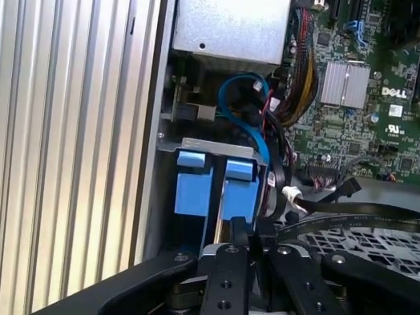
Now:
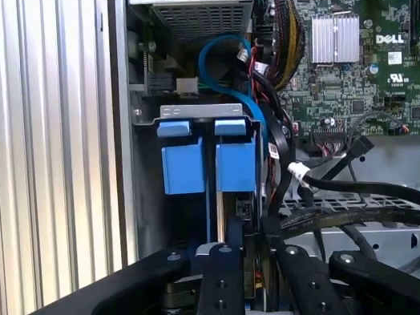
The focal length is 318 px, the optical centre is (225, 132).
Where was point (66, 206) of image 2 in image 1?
[71, 190]
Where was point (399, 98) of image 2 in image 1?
[392, 148]
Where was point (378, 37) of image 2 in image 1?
[384, 89]
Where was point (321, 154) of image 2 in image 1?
[312, 185]
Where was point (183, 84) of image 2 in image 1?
[203, 111]
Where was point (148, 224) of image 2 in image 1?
[151, 232]
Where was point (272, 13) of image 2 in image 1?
[293, 51]
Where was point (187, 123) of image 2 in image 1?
[203, 156]
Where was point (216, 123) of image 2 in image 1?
[228, 161]
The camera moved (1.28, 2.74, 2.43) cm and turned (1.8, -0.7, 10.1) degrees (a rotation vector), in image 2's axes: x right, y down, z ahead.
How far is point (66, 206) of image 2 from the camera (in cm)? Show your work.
Same point in image 1: (71, 190)
Lens distortion: small
Corrected for the turn = (71, 190) rotated by (-1.8, 0.7, -10.1) degrees = (88, 226)
Disparity in x = 88 - 66 = 22 px
Pixels from centre = 88 - 225 = -137 px
Depth = (focal length * move right - pixels from centre * move ahead) / disparity = (318 * 1.28 - (-137) * 2.43) / 22 = (407.04 - (-332.91)) / 22 = 739.95 / 22 = 33.6 cm
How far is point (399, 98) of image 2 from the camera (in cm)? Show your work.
Same point in image 1: (392, 148)
Lens distortion: small
Corrected for the turn = (392, 148) rotated by (-1.8, 0.7, -10.1) degrees = (398, 128)
Disparity in y = 128 - 98 = 30 px
Pixels from centre = 128 - 132 = -4 px
Depth = (focal length * move down - pixels from centre * move ahead) / disparity = (318 * 2.74 - (-4) * 2.43) / 30 = (871.32 - (-9.72)) / 30 = 881.04 / 30 = 29.4 cm
